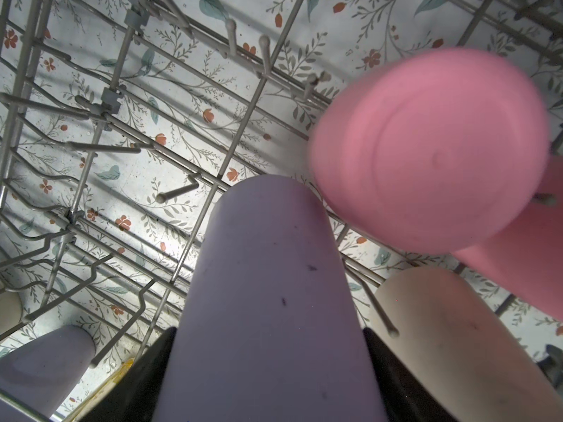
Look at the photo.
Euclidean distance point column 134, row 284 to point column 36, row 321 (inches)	6
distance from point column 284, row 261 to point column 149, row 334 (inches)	10
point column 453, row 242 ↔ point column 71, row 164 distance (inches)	13
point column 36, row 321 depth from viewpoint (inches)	11
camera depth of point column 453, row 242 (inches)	3
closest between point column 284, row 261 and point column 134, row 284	point column 284, row 261
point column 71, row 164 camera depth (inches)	9
